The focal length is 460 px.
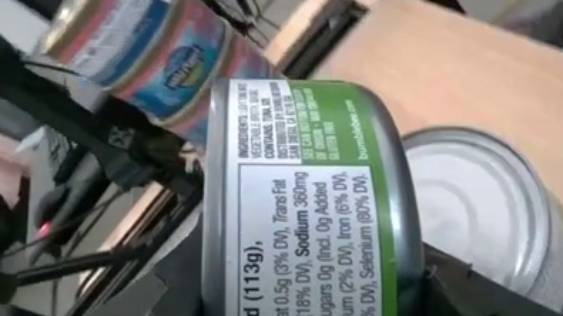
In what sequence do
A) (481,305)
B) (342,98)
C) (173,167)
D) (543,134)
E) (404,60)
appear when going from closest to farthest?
(481,305) → (342,98) → (543,134) → (404,60) → (173,167)

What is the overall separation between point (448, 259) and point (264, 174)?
35mm

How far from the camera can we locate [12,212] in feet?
1.520

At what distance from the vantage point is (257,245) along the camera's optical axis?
0.257ft

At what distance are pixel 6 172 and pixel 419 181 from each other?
3.900 m

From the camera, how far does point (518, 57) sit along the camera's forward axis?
29.1cm

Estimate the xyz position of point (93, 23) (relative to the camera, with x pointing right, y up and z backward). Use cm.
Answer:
(-10.0, 7.1, -23.8)

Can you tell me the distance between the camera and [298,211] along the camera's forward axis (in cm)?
8.2

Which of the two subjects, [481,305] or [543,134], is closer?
[481,305]

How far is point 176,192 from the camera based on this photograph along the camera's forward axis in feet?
2.459

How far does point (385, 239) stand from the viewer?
81mm

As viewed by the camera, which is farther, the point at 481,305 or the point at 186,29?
the point at 186,29

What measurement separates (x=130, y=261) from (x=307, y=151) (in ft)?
2.469

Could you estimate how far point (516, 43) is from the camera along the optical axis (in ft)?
0.973

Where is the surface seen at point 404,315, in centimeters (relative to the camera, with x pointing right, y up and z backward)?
(2.0, -2.6, -7.9)

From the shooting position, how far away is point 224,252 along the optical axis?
0.078 m

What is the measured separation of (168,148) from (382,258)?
0.633 m

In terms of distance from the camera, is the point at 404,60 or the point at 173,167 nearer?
the point at 404,60

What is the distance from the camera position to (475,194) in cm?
15.7

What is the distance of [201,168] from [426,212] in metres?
0.607

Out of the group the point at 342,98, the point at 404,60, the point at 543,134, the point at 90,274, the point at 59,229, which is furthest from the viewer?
the point at 59,229

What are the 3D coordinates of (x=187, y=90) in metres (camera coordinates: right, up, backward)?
(-0.057, 0.041, -0.277)

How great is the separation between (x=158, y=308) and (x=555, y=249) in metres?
0.128
